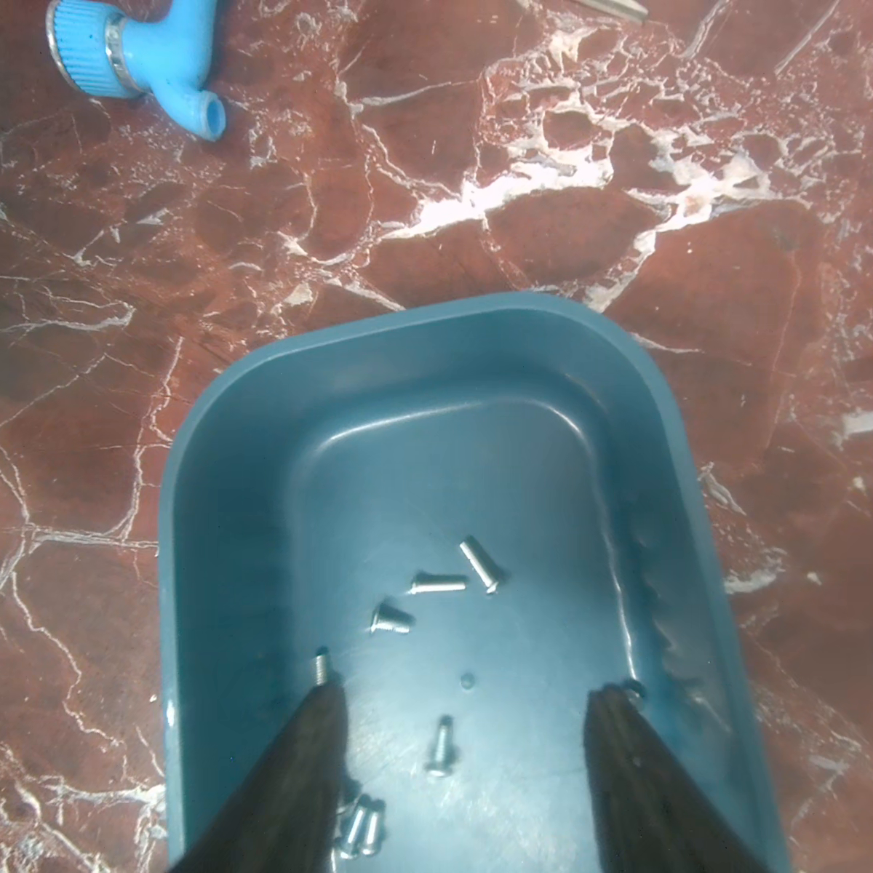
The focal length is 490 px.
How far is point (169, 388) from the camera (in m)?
0.24
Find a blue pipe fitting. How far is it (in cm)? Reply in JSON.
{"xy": [118, 56], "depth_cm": 24.0}
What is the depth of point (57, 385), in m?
0.24
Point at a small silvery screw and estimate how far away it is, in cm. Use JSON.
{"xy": [442, 753], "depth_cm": 19.5}
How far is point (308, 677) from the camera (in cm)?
20.0
